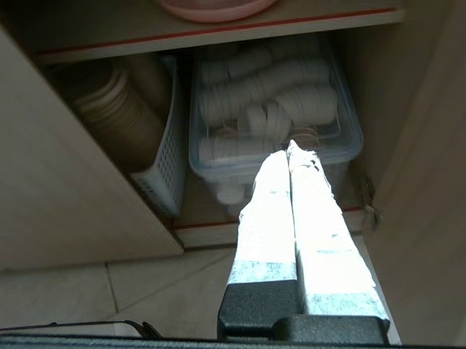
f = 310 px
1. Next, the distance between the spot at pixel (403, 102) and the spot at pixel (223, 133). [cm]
31.7 cm
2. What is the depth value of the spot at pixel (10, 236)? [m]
Approximately 0.613 m.
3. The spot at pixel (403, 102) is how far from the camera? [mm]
It's 391 mm away.
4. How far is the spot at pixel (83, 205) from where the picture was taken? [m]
I'd say 0.523 m.
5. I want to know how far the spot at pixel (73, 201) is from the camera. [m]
Close to 0.513 m.
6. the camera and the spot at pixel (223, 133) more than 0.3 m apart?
Yes
